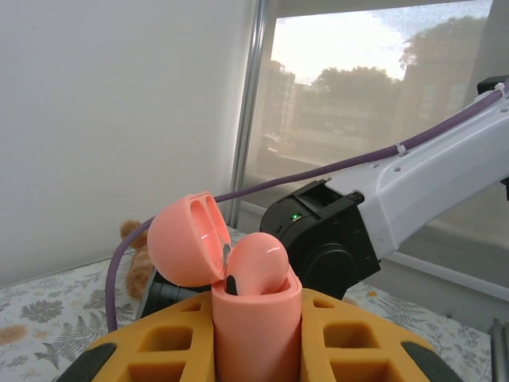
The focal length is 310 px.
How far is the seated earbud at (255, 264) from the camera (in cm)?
7.1
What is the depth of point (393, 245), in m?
0.219
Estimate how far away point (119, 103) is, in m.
0.690
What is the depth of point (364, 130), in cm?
82.7
